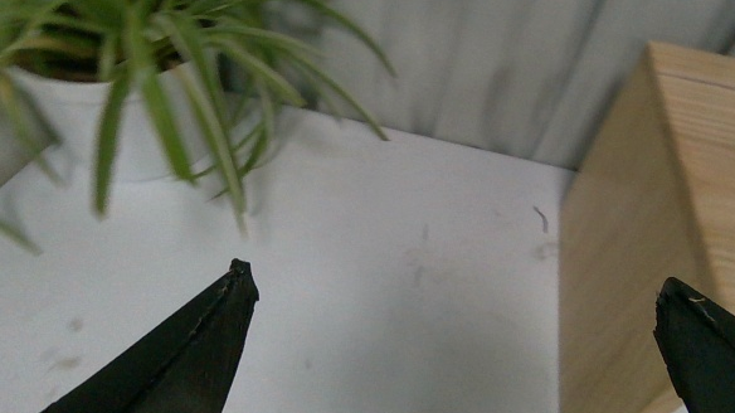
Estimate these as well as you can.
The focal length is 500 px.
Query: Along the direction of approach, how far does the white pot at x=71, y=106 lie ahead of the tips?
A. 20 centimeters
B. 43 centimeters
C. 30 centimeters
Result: C
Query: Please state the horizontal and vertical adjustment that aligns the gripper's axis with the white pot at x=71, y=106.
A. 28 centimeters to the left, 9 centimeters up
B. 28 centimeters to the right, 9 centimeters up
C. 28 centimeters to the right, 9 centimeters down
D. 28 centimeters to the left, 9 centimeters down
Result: D
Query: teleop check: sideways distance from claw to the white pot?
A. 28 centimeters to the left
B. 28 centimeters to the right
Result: A
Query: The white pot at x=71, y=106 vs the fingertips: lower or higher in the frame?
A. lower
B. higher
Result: B
